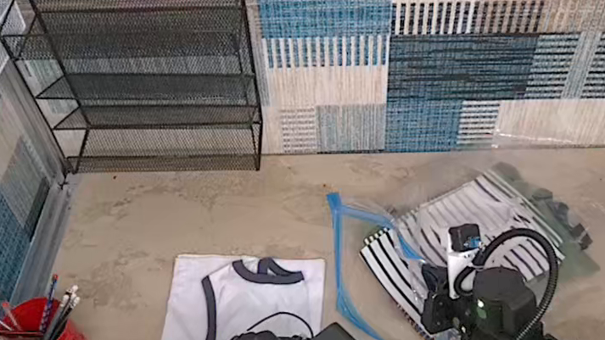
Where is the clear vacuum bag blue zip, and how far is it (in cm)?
(476, 259), 78.5 cm
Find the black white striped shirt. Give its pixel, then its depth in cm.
(502, 225), 107.7 cm
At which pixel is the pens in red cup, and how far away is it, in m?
(42, 337), 0.902 m
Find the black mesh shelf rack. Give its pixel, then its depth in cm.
(124, 74), 111.9 cm
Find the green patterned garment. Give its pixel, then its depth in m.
(574, 235), 1.089 m
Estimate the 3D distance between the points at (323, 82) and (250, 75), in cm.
13.2
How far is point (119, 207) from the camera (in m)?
1.17
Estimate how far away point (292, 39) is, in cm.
107.6
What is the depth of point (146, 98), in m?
1.16
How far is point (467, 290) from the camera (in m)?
0.82
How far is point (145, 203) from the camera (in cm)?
117.7
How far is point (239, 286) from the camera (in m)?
1.02
